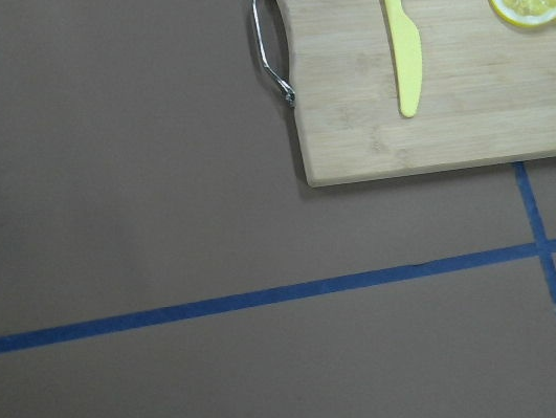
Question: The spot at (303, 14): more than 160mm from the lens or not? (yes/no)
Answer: yes

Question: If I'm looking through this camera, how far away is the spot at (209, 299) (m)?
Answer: Depth: 0.325m.

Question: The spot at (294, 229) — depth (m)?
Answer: The camera is 0.342m from the spot at (294, 229).

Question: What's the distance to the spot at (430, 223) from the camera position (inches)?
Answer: About 14.0in.

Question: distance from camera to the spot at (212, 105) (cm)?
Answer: It's about 35.3cm away.

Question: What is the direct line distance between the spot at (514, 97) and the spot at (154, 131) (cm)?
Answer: About 26.8cm.

